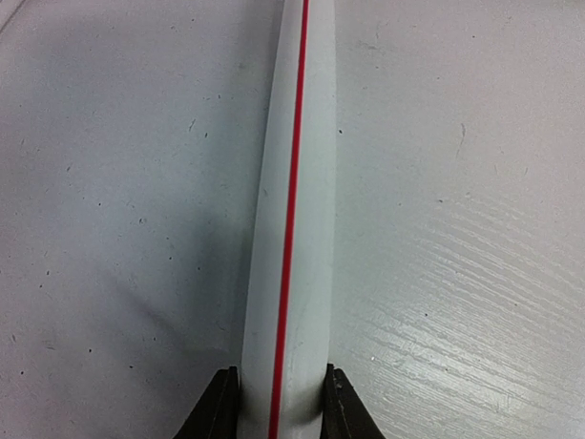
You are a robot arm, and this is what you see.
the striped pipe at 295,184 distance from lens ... 114 millimetres
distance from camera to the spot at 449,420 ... 89 millimetres
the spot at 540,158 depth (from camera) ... 111 millimetres
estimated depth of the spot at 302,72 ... 132 millimetres
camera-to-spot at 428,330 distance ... 99 millimetres
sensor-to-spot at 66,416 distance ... 99 millimetres
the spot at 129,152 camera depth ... 133 millimetres
